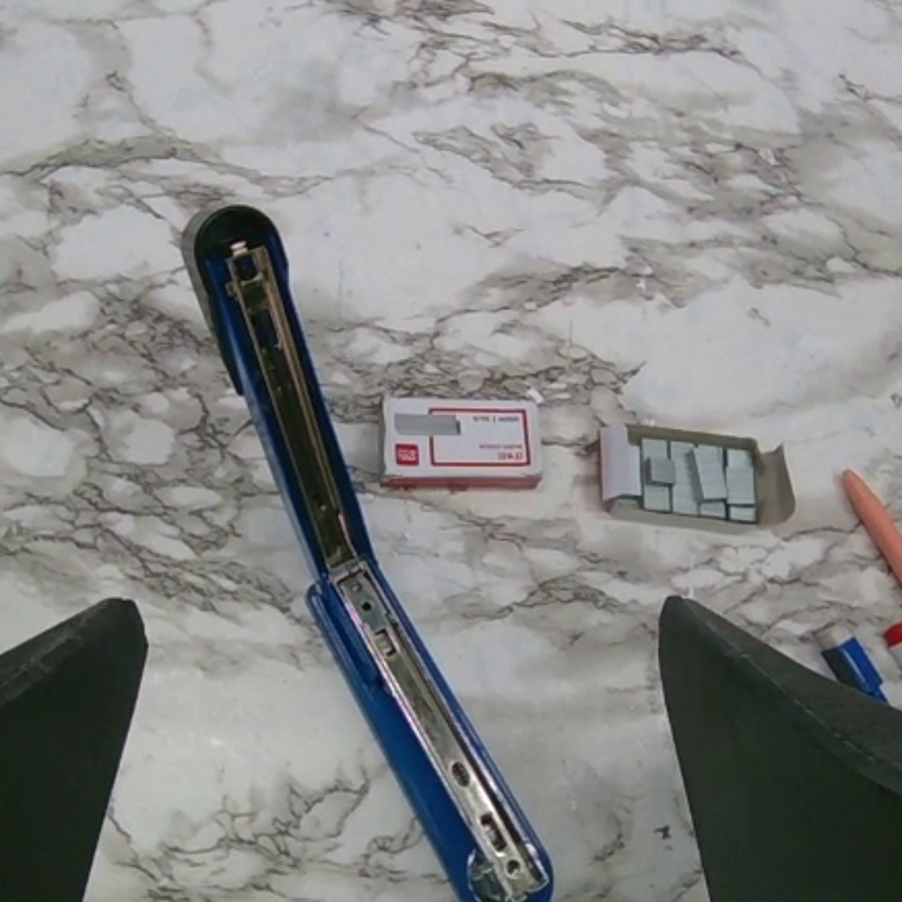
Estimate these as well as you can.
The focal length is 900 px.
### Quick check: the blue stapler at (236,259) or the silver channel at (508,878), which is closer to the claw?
the blue stapler

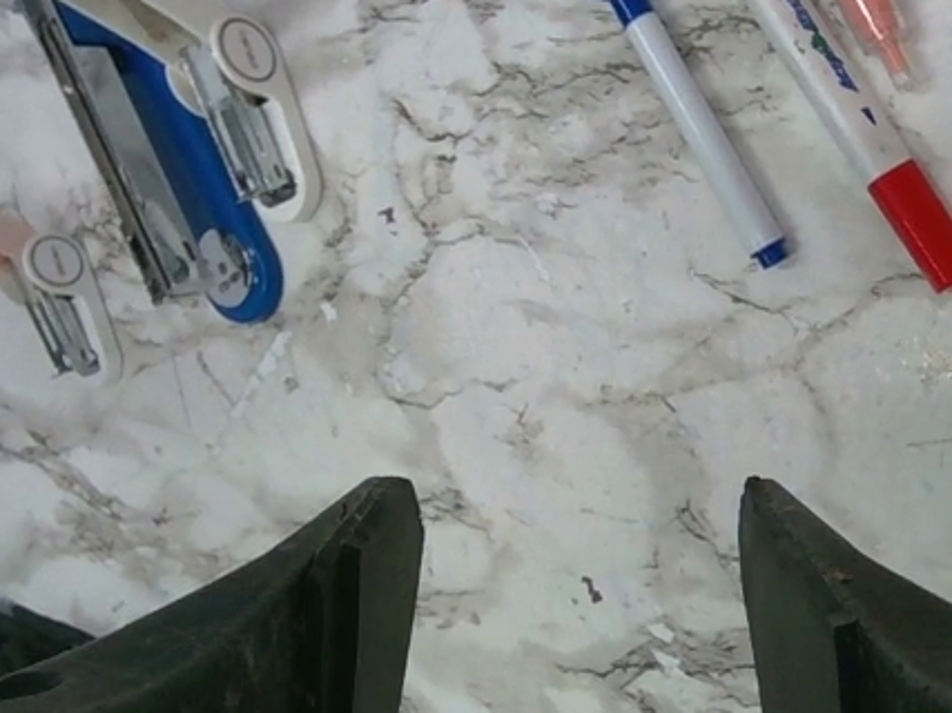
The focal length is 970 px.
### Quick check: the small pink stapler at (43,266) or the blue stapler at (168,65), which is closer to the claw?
the blue stapler

